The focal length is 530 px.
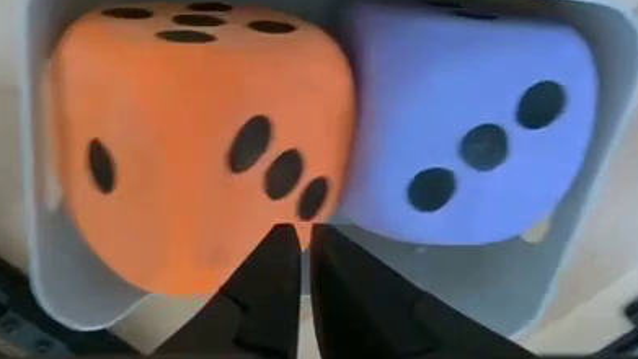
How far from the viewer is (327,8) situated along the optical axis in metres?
0.220

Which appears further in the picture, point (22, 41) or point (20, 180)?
point (20, 180)

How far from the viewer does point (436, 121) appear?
0.172 meters

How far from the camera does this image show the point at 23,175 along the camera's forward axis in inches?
9.55

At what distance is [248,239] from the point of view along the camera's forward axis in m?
0.158

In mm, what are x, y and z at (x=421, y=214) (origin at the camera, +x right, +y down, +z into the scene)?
(34, 12, 189)

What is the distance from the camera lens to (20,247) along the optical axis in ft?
0.858

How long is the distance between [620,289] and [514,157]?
21.5cm

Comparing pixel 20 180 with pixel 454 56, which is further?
pixel 20 180

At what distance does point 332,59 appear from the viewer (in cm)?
15.8

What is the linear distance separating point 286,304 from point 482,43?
121 mm

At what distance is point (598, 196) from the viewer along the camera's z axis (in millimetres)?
311

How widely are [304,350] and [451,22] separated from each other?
0.227 meters

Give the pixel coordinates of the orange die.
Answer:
[196,144]

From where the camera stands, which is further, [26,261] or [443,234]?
[26,261]

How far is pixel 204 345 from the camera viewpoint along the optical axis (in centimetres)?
6.0

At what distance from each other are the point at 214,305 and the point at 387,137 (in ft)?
0.369

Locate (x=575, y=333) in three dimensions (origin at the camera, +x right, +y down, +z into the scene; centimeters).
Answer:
(16.0, 9.7, 36.4)
